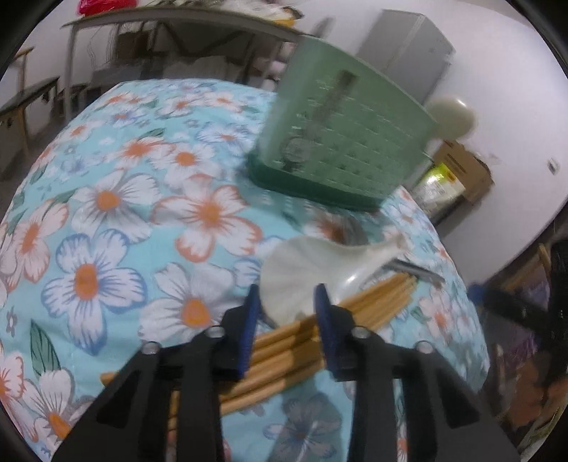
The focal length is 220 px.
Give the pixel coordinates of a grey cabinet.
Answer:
(408, 53)

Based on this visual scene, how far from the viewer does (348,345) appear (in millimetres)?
75

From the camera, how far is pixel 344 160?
0.607 feet

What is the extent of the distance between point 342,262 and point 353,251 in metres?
0.014

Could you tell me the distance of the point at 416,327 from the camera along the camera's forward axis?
6.38 inches

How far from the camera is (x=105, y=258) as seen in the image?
92mm

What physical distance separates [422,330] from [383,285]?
6.7cm

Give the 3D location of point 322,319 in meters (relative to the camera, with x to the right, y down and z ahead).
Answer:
(0.018, 0.037, 0.095)

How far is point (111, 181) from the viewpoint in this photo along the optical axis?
0.377 ft

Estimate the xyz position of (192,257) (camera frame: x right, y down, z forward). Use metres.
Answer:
(-0.053, 0.010, 0.119)

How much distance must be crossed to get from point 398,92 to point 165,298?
209 mm

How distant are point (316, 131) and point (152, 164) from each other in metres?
0.133

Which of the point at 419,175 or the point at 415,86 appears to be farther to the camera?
the point at 419,175

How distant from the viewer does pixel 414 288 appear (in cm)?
19.2

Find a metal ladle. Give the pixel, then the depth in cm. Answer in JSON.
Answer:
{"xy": [415, 268], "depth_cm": 21.1}

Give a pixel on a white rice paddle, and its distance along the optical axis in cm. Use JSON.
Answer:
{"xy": [302, 270], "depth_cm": 14.3}

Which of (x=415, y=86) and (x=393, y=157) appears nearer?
(x=393, y=157)

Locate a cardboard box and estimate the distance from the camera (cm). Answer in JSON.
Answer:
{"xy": [458, 171], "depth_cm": 115.7}

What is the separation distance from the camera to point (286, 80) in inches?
5.90

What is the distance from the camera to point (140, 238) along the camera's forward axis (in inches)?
4.31

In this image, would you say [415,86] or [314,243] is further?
[415,86]

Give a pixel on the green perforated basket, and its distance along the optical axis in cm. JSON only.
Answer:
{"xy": [341, 142], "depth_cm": 16.7}
